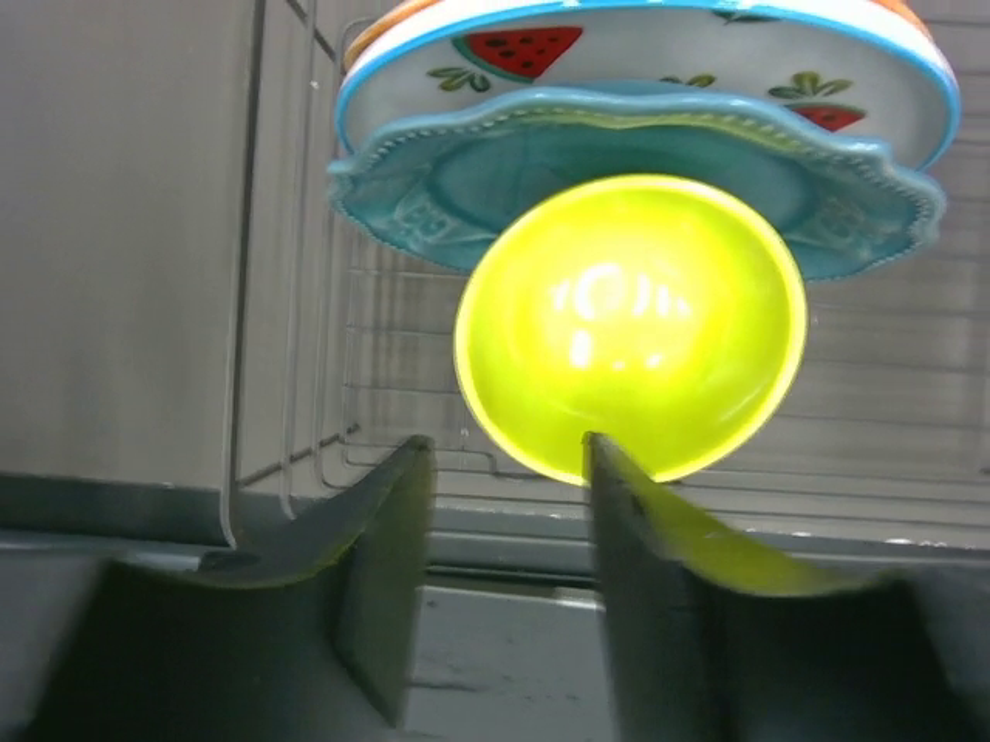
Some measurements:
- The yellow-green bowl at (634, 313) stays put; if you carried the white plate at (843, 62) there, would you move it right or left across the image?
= left
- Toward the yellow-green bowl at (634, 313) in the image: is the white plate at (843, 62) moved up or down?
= down
